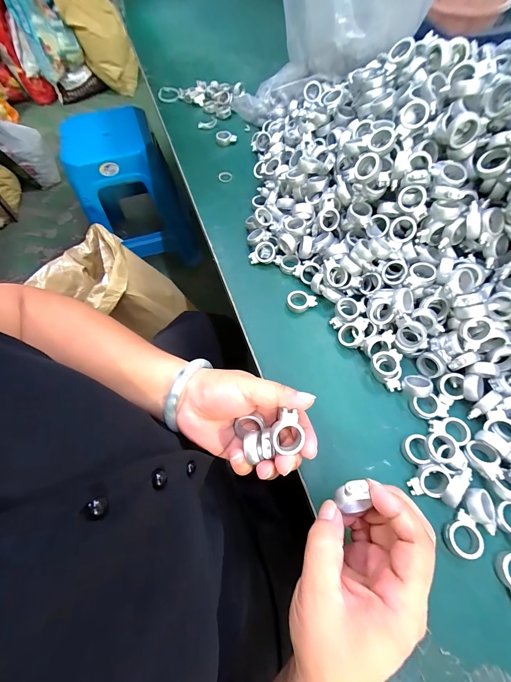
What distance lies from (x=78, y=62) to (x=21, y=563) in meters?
2.642

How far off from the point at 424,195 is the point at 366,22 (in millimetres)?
337

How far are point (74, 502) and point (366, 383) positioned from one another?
26.2 cm

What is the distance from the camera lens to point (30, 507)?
0.423 feet

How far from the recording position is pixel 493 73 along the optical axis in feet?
0.945

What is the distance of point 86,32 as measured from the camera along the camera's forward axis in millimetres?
1735

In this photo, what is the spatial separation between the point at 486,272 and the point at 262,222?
0.259 meters

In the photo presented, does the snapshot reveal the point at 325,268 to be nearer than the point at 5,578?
No

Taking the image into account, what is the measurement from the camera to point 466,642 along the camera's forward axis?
0.206m

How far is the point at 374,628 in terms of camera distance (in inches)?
5.97

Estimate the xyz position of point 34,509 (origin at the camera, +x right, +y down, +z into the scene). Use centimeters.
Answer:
(-10.0, 7.6, 13.0)

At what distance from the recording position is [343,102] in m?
0.385

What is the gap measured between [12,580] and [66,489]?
0.037 metres

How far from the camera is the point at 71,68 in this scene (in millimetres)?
1764

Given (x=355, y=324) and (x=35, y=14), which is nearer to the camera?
(x=355, y=324)

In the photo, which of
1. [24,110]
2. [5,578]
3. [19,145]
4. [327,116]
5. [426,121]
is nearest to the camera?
[5,578]

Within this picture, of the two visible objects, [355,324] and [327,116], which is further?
[327,116]

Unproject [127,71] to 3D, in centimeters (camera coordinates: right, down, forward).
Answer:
(-82.2, -172.4, 192.5)

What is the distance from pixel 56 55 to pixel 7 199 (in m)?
0.965

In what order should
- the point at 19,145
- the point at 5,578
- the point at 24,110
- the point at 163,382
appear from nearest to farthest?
the point at 5,578, the point at 163,382, the point at 19,145, the point at 24,110

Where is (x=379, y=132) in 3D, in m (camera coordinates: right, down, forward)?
(0.127, -0.213, 0.307)

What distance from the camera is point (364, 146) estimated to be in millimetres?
314

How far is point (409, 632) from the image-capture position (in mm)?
149
